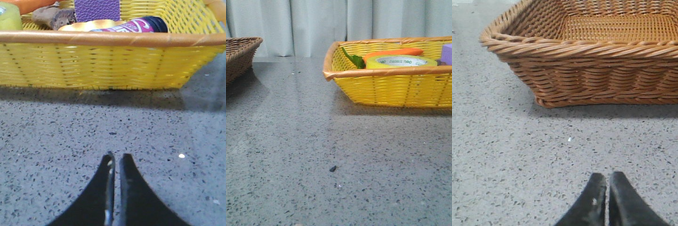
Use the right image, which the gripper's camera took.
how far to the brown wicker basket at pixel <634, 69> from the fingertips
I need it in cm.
12.6 centimeters.
